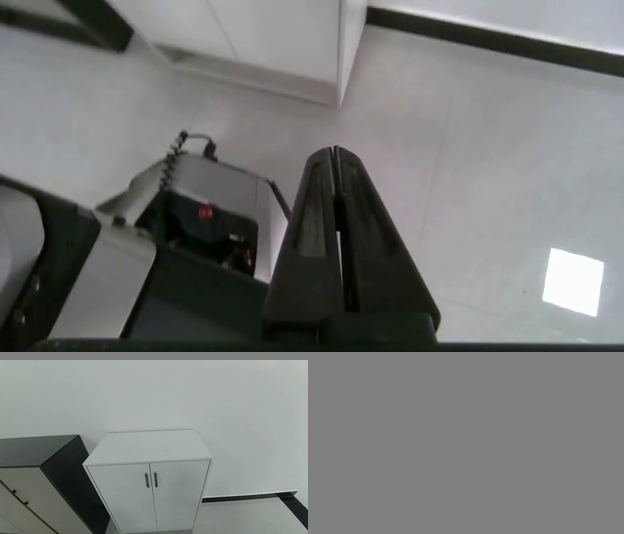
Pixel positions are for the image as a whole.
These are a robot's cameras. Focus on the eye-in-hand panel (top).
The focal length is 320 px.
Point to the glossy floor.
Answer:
(507, 176)

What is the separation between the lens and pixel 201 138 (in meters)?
1.016
